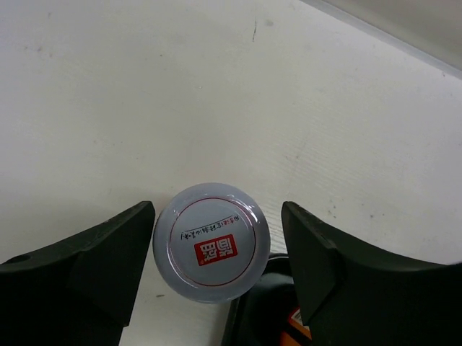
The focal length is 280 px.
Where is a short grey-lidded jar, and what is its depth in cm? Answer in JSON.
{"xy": [211, 241], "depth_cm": 14.3}
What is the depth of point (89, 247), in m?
0.086
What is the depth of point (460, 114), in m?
0.314
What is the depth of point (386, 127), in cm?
29.2
